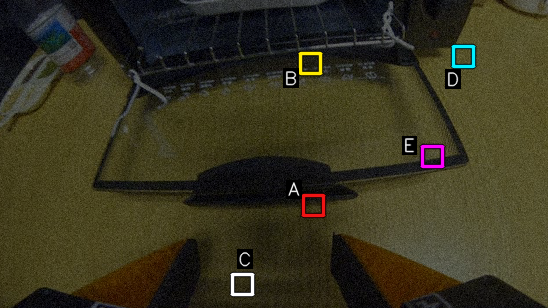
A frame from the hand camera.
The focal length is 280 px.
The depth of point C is 175 millimeters.
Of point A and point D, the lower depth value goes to point A.
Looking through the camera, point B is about 253 millimeters away.
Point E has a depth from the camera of 192 millimeters.
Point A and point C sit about 82 millimeters from each other.
